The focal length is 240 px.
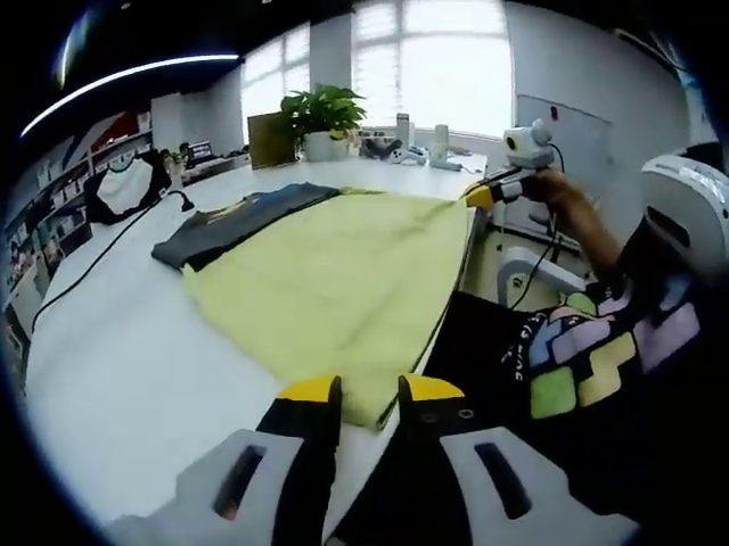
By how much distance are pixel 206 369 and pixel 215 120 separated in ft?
17.991

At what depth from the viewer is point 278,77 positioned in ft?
8.095

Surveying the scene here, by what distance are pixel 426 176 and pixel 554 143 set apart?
170.8 cm

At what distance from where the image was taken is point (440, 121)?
198.3 centimetres

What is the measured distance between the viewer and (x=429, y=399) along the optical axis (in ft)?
0.276

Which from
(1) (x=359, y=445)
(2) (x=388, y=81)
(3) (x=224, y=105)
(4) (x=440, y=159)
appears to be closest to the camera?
(1) (x=359, y=445)

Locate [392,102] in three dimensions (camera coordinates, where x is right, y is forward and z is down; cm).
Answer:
(20.7, 208.9, -177.8)

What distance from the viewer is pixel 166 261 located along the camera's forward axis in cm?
22.2

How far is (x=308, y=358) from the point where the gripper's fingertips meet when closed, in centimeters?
3.8

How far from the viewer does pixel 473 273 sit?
5.211 ft

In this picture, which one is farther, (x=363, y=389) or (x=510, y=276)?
(x=510, y=276)

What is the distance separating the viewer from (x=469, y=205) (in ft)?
1.092

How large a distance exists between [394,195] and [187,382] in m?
0.411

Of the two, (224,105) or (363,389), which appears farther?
(224,105)

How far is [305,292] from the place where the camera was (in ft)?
0.613

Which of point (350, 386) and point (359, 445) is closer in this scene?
point (359, 445)

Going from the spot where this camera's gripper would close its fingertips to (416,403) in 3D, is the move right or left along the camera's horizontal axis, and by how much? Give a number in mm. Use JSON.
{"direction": "right", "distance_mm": 20}

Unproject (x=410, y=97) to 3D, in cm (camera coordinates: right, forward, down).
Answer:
(38.7, 197.2, -177.8)

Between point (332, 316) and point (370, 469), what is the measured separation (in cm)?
10.6

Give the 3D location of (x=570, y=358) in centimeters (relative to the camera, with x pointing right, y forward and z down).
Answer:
(16.4, 13.9, 7.4)

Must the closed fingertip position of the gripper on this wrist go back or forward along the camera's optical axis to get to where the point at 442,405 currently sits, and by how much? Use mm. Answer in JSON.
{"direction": "back", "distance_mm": 45}

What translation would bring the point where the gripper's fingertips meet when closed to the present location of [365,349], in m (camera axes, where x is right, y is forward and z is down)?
(-0.002, 0.016, -0.002)

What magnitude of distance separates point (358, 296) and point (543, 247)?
2.436 metres

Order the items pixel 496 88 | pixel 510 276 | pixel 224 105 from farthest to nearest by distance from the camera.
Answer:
pixel 224 105
pixel 496 88
pixel 510 276

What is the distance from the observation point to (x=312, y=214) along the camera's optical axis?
341mm

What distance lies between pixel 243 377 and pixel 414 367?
4.03 inches

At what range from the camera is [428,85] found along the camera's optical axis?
182.1 centimetres
